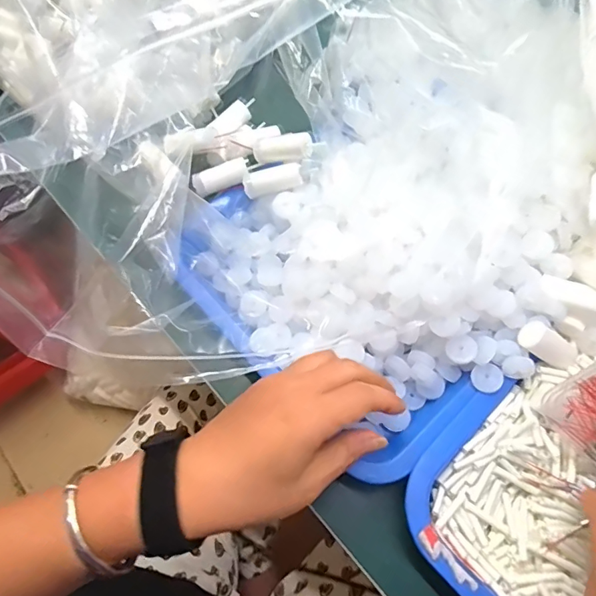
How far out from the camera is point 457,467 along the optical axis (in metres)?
0.310

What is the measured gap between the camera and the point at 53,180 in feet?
0.886

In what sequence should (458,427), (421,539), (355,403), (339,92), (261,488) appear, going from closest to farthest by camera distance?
(261,488) < (355,403) < (421,539) < (458,427) < (339,92)

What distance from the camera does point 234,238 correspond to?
0.394 meters

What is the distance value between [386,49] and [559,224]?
0.824 feet

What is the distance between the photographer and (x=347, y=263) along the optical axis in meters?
0.340

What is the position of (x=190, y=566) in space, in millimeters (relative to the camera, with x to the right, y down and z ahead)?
(-109, 272, 455)

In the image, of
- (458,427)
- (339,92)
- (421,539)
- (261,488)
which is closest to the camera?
(261,488)

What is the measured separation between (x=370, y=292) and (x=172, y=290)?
0.490ft

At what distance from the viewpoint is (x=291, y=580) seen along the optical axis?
20.87 inches

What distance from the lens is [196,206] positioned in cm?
38.4

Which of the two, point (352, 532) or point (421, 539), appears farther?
point (352, 532)

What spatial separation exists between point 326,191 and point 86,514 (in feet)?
0.913

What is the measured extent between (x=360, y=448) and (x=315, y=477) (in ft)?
0.121

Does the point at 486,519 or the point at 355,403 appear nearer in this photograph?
the point at 355,403

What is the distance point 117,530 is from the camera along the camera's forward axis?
234 millimetres

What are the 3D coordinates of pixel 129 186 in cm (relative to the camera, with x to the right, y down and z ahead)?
(-13.4, -8.9, 35.7)

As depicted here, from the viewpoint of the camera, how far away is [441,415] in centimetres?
32.0

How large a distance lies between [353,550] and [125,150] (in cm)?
33.7

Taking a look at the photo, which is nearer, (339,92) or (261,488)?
(261,488)

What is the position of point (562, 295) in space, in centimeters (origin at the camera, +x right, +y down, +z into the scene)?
(18.9, -0.2, 32.0)

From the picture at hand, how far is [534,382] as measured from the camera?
325 mm

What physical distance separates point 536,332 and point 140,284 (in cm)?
27.6
